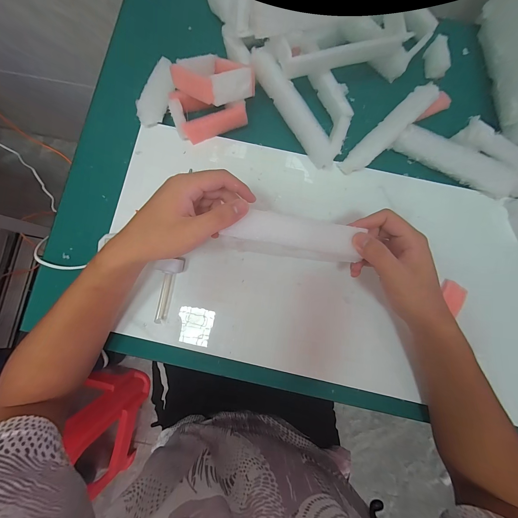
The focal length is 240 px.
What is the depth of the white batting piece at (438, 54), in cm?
35.5
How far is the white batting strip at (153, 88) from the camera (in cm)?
34.6
